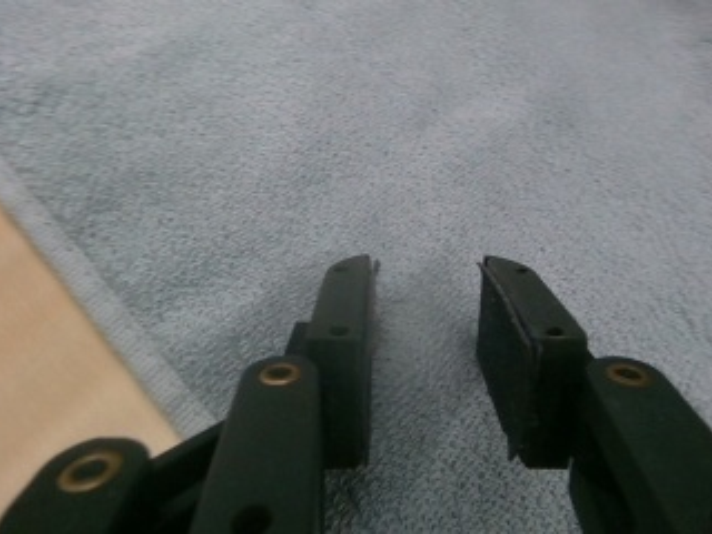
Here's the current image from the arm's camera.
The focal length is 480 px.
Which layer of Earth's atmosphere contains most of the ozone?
Most of the ozone is in the stratosphere.
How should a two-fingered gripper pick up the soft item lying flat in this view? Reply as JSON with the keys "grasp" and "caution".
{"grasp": "pinch a fold or an edge of the fabric between the fingers and lift slowly", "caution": "avoid pressing the fingertips hard into the surface underneath"}
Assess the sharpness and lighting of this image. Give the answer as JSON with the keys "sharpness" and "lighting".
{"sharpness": "somewhat soft, with little fine detail", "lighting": "fairly even, with soft shadows"}
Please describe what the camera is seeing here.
The two dark fingers of a gripper are held open over a grayish-blue towel that fills most of the view. A light tan, wood-like surface shows at the lower left, beyond the towel's edge.
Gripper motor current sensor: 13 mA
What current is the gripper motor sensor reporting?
The gripper motor sensor is reporting 13 mA.
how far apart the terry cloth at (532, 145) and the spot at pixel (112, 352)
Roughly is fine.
154 millimetres
